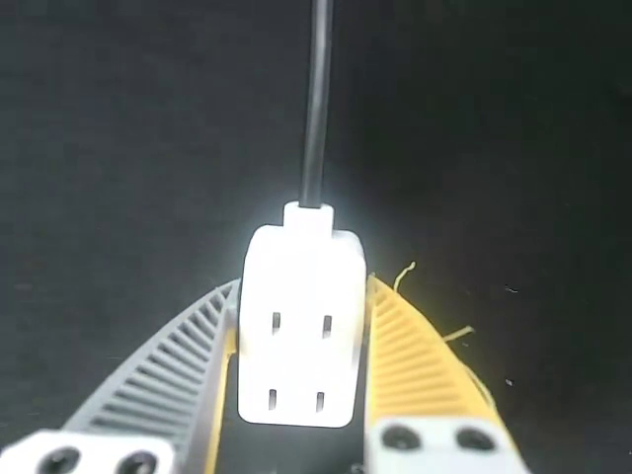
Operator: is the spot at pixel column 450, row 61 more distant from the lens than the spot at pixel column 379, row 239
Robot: No.
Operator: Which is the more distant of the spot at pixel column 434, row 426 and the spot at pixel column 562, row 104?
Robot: spot at pixel column 562, row 104
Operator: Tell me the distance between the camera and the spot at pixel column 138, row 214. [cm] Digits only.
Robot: 17.3
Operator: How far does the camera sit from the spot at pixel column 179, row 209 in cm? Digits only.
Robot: 17.3
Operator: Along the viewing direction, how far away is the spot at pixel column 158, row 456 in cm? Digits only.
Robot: 6.9
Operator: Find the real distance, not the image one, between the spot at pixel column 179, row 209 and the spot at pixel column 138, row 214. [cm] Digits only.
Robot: 1.6
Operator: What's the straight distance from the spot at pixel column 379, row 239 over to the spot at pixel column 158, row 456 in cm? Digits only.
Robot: 12.9
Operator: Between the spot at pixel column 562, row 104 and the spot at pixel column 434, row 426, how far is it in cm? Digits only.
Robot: 13.3
